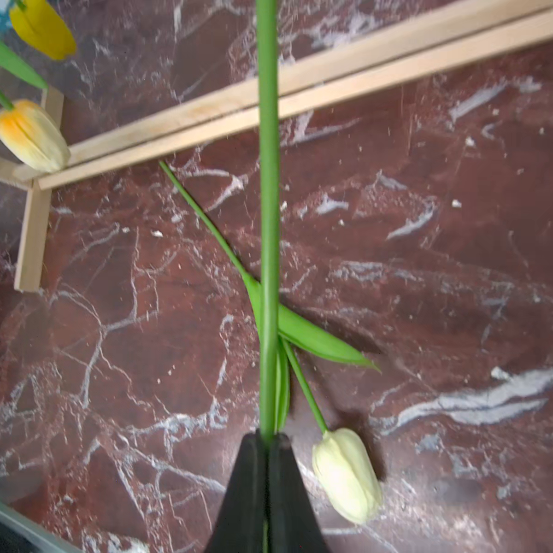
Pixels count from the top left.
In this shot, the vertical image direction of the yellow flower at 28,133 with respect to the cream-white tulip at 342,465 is up.
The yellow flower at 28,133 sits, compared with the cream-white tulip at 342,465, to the left in the photo.
